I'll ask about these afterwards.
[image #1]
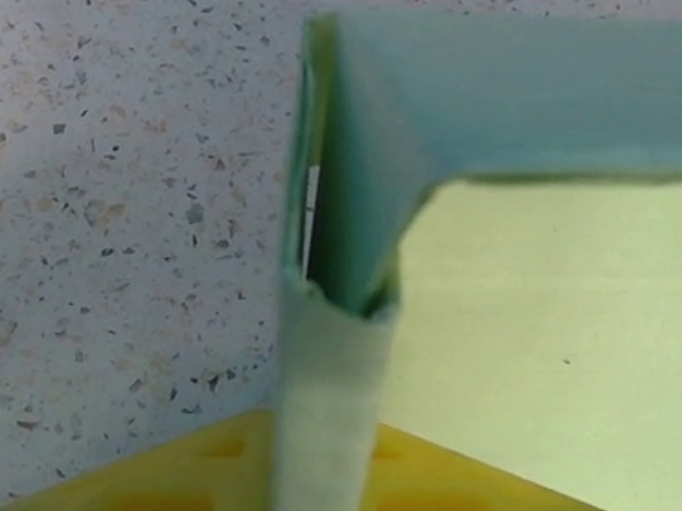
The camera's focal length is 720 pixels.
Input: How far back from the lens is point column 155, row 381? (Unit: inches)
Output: Roughly 6.2 inches.
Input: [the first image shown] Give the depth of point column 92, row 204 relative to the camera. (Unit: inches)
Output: It's about 6.5 inches away.
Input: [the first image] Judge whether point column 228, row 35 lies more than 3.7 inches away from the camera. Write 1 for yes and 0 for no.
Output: 1
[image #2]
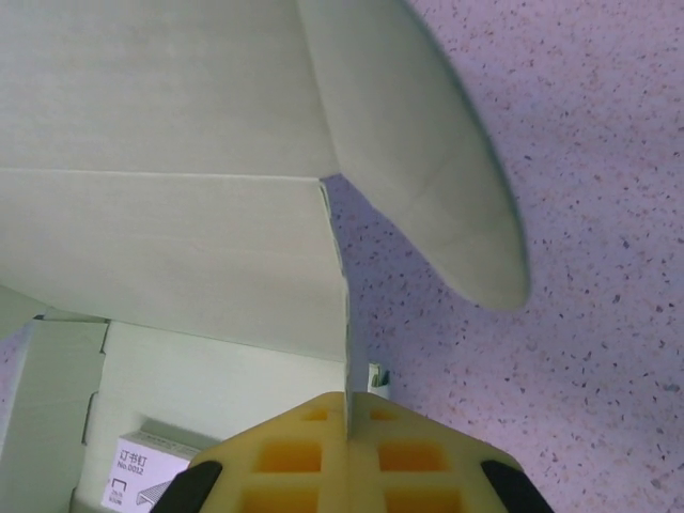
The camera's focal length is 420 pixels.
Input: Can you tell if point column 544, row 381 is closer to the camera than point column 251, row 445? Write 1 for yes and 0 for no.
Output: 0
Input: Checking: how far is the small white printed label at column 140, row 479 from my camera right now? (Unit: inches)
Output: It's about 7.2 inches away.
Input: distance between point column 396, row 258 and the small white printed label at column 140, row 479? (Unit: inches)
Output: Close to 6.4 inches.
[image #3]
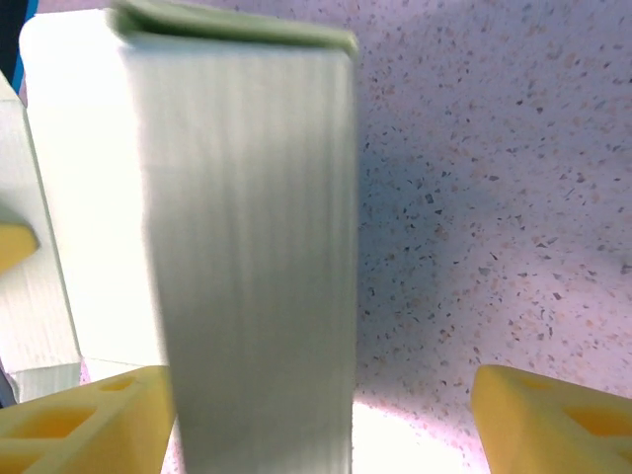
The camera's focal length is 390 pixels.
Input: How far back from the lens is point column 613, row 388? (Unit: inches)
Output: Maybe 5.2 inches.
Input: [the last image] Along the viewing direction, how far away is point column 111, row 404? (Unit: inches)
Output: 2.8 inches from the camera.
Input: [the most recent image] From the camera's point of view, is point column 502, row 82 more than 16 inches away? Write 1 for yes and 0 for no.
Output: 0
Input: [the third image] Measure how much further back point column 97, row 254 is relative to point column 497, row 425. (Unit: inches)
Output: About 4.5 inches further away.
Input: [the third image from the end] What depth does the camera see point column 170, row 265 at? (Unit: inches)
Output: 6.5 inches, roughly.
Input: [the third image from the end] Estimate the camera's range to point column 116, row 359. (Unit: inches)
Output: It's 6.1 inches away.
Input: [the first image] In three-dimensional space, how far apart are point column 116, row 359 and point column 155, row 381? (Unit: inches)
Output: 0.4 inches
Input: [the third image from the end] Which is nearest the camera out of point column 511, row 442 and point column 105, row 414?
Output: Point column 511, row 442 is closest.
